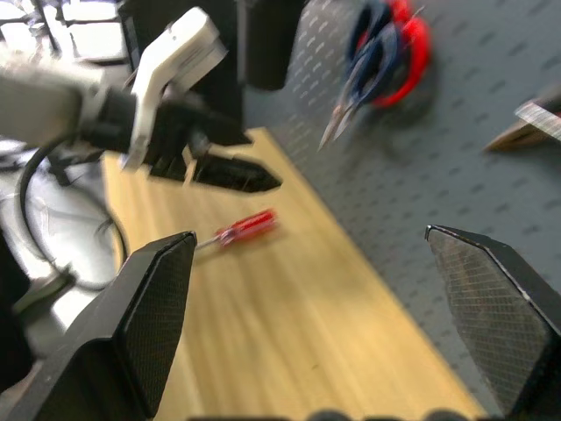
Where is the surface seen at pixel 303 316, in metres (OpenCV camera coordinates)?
(0.026, 0.102, 0.341)

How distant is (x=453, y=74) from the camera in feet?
0.815

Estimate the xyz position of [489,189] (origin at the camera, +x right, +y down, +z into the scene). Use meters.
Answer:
(0.151, -0.017, 0.243)

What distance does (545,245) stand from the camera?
0.220 metres

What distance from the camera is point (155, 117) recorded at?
10.28 inches

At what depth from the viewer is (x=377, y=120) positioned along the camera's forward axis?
33.9cm

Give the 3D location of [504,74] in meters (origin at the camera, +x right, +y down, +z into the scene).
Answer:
(0.144, -0.088, 0.216)

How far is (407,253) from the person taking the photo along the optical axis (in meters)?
0.358

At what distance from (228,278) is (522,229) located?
0.869 feet

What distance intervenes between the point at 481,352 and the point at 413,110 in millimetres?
250

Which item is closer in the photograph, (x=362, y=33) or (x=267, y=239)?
(x=362, y=33)

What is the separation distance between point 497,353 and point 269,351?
26.5 centimetres

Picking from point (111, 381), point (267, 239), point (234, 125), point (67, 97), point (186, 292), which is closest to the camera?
point (111, 381)

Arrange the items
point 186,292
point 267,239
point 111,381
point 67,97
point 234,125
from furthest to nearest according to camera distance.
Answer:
point 267,239 > point 234,125 > point 67,97 > point 186,292 > point 111,381

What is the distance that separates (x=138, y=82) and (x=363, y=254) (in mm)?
286

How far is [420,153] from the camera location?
0.295 m

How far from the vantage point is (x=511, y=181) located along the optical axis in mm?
227

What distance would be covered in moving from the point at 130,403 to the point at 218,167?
0.258 metres

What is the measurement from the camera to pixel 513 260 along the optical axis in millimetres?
75

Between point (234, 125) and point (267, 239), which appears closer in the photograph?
point (234, 125)

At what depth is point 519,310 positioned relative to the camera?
66mm

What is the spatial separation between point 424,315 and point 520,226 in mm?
151

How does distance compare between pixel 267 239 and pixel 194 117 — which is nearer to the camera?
pixel 194 117
